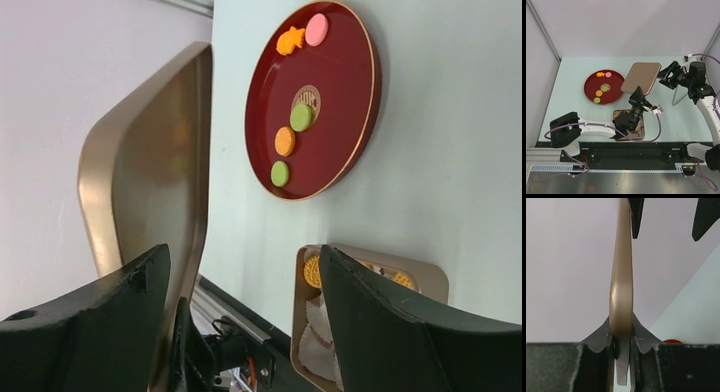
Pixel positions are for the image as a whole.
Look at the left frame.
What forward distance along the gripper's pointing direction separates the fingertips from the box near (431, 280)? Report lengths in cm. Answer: Approx. 8.1 cm.
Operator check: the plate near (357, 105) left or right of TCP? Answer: Right, judging by the image.
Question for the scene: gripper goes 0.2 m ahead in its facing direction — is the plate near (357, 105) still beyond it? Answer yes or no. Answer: yes
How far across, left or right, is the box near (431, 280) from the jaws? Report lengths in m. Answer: Roughly 0.188 m right.
